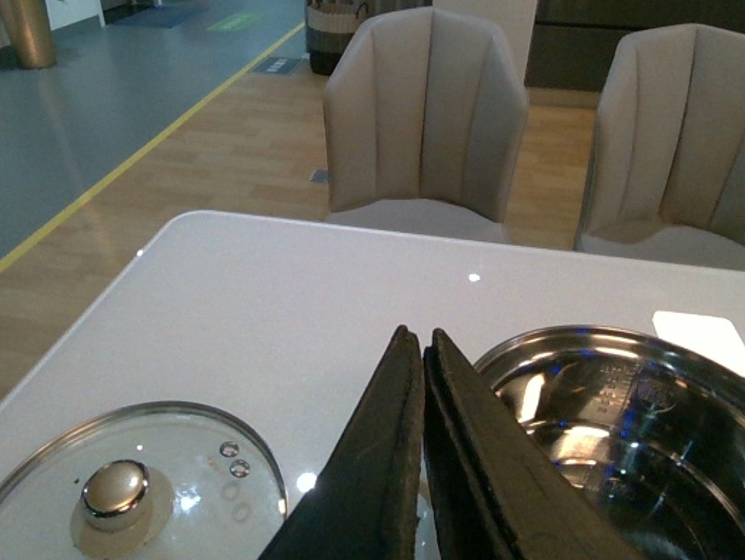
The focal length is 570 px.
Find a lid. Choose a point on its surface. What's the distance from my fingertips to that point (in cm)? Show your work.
Where the fingertips would meet: pixel (418, 345), depth ≈ 10.2 cm
Lid: pixel (156, 480), depth ≈ 41.8 cm
Ahead = object depth − fingertip depth = 41.8 − 10.2 = 31.6 cm
Right of the fingertips ≈ -16.6 cm
Down from the fingertips ≈ 16.7 cm
Straight-line distance = √(ahead² + right² + down²) = √(31.6² + (-16.6)² + 16.7²) = 39.4 cm
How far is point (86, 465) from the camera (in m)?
0.488
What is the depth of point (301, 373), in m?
0.590
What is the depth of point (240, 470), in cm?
48.1
